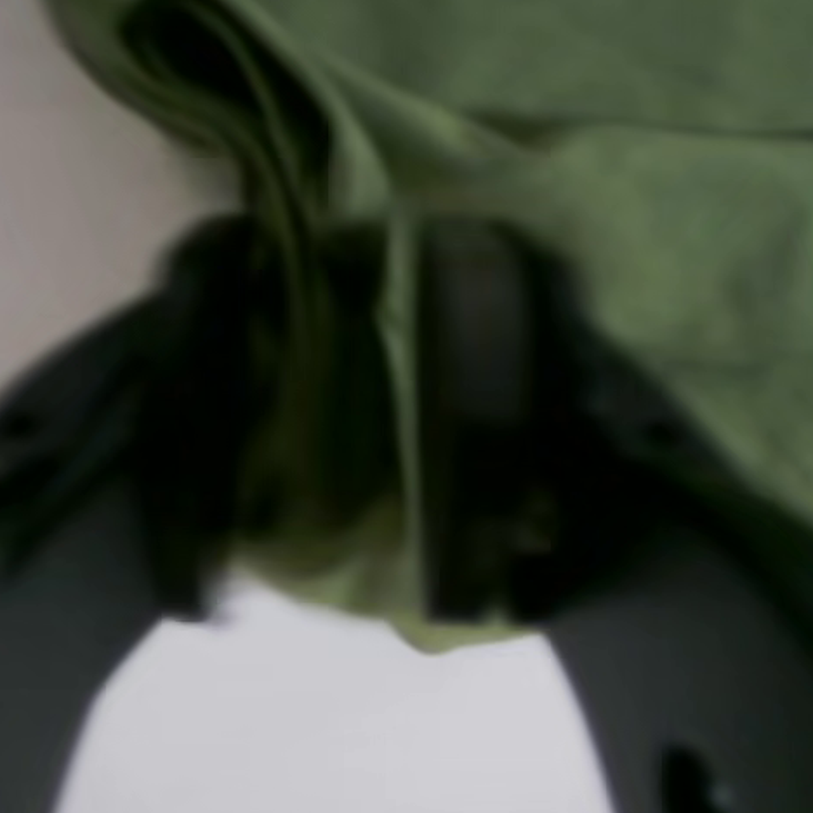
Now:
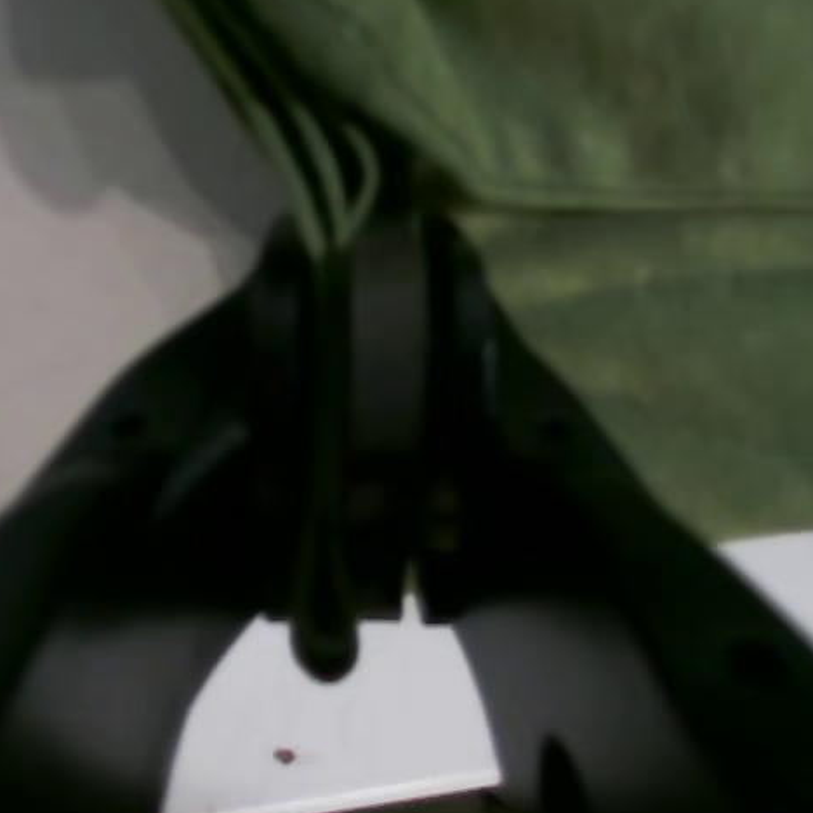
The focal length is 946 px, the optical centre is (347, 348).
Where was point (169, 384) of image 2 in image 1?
on the gripper
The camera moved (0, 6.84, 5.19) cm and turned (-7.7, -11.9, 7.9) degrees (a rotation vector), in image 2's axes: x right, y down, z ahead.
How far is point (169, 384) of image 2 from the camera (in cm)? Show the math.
In image 1: it moves with the camera, so can't triangulate
Estimated depth ≈ 9.2 cm
